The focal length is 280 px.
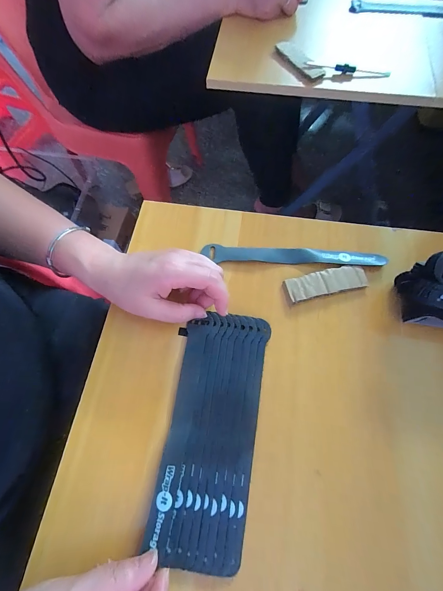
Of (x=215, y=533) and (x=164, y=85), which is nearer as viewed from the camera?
(x=215, y=533)

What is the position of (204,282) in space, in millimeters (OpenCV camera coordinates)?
(-15, -11, 239)

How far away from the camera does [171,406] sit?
0.268 metres

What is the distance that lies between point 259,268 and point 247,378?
118mm

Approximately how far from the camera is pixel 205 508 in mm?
222

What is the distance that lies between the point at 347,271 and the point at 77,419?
309mm

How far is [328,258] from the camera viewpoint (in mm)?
313

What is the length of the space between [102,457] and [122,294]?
0.144 meters

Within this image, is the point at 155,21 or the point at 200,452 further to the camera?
the point at 155,21

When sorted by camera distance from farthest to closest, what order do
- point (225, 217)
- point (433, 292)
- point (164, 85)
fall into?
1. point (164, 85)
2. point (225, 217)
3. point (433, 292)

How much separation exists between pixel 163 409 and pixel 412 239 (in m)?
0.341

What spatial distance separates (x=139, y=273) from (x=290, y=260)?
0.166 meters

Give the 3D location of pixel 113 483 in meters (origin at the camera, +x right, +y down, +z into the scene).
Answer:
(-0.092, 0.160, 0.237)

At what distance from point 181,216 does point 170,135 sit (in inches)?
16.77

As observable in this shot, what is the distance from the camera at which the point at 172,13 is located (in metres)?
0.420

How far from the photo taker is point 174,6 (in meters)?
0.417

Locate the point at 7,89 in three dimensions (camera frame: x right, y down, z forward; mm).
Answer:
(-795, -766, 1038)

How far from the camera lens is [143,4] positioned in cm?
39.2

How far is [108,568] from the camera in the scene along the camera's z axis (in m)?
0.186

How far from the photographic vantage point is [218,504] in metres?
0.223

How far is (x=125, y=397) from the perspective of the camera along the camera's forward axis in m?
0.267

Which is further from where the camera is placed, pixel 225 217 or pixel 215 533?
pixel 225 217

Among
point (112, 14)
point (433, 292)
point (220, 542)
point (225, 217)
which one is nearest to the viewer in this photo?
point (220, 542)
